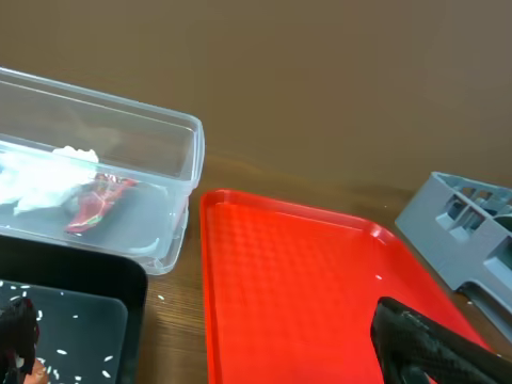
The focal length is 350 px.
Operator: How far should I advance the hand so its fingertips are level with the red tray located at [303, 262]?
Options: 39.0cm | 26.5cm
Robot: 26.5cm
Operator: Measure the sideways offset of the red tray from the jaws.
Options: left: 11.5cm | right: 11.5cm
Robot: right: 11.5cm
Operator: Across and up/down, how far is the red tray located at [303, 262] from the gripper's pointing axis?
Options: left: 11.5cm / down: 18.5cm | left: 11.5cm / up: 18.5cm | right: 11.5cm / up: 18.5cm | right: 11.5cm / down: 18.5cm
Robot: right: 11.5cm / down: 18.5cm
